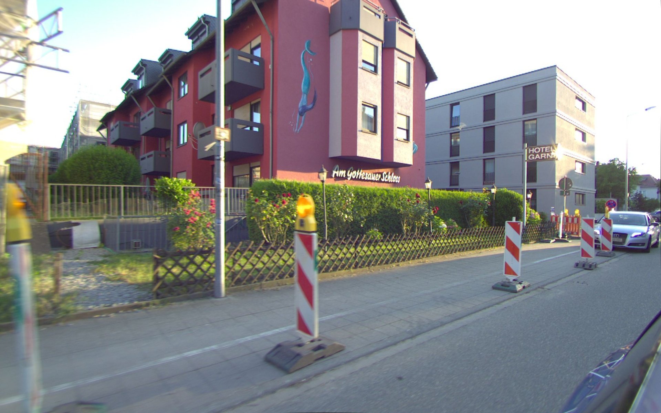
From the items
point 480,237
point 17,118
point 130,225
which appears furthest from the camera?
point 480,237

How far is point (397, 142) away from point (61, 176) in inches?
572

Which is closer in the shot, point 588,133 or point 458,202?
point 458,202

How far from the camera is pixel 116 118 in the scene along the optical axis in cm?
3027

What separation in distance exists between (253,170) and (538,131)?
25.0 m

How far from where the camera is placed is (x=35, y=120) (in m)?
6.95

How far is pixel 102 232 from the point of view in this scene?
1011cm

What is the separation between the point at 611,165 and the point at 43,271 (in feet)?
213

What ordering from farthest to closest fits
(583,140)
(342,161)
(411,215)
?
(583,140) → (342,161) → (411,215)

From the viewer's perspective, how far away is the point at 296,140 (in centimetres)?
1472

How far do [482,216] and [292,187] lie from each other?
40.4 feet

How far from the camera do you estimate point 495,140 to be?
104ft

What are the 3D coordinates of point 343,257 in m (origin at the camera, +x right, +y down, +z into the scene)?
(0.42, 1.31, 8.45)

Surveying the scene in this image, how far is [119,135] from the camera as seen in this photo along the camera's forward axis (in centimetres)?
2591

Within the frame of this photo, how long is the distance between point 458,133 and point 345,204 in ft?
98.9

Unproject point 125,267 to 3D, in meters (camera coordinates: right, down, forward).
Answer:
(-3.94, 1.22, 6.70)

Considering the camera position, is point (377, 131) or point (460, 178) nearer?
point (377, 131)

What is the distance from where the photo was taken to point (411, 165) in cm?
2032

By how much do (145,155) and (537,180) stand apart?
30.8 metres

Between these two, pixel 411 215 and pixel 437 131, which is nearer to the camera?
pixel 411 215

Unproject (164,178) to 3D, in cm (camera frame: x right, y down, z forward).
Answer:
(-538, -77, 1138)

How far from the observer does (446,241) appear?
1235 cm

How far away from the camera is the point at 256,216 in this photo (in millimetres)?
8297
